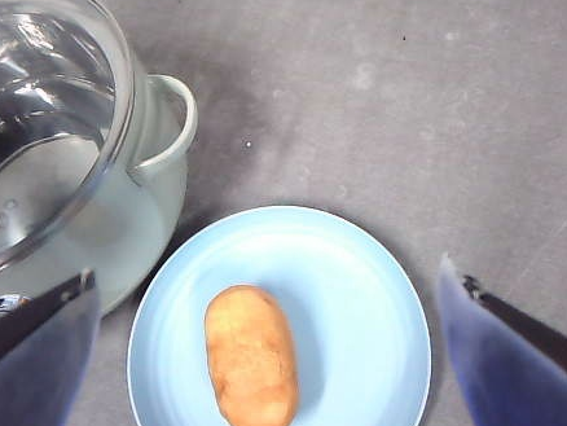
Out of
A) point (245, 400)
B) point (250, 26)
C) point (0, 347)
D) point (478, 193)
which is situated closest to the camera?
point (0, 347)

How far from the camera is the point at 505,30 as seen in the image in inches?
19.92

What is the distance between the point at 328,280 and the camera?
0.429 metres

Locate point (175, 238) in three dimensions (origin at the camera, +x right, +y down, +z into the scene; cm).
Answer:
(-8.6, 2.0, 46.4)

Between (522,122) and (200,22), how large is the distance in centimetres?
30.8

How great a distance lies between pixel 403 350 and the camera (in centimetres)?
40.0

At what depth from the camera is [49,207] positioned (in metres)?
0.477

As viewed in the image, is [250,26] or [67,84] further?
[250,26]

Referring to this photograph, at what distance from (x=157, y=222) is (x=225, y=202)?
83 millimetres

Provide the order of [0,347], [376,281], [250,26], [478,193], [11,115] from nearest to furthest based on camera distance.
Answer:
[0,347] < [376,281] < [478,193] < [11,115] < [250,26]

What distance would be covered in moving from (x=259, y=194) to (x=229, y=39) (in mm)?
169

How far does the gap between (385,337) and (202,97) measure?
26.1 centimetres

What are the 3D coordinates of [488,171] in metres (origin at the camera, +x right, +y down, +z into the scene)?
(0.158, -0.032, 0.454)

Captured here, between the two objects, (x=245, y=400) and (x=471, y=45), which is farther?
(x=471, y=45)

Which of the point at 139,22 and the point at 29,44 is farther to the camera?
the point at 139,22

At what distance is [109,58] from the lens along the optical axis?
38.0 centimetres

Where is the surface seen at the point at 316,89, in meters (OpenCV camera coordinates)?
(0.029, -0.108, 0.508)

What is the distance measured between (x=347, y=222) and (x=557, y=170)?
0.167 meters

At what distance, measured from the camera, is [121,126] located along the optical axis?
1.153 ft

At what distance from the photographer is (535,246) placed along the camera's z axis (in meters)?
0.426

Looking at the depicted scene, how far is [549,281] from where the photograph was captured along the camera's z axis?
41.5 centimetres

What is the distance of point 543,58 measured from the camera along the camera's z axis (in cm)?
48.9

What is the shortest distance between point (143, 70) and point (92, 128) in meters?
0.115
